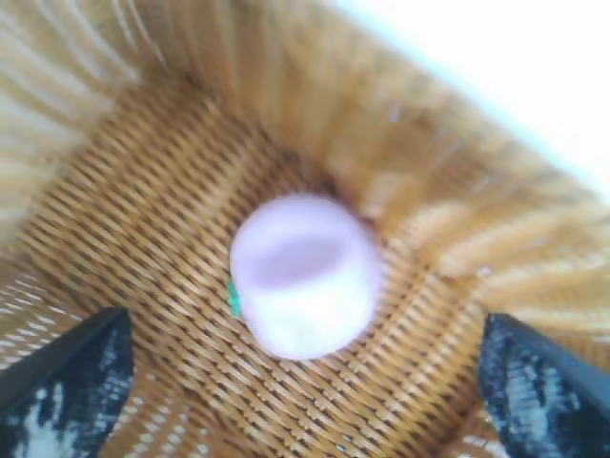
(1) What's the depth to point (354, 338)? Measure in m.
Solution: 0.215 m
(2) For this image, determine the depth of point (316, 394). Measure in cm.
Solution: 21.5 cm
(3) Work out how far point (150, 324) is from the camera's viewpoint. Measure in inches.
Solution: 8.5 in
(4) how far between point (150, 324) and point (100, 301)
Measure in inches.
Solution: 1.0 in
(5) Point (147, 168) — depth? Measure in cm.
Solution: 22.2 cm
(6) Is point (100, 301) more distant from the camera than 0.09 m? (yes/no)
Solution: Yes
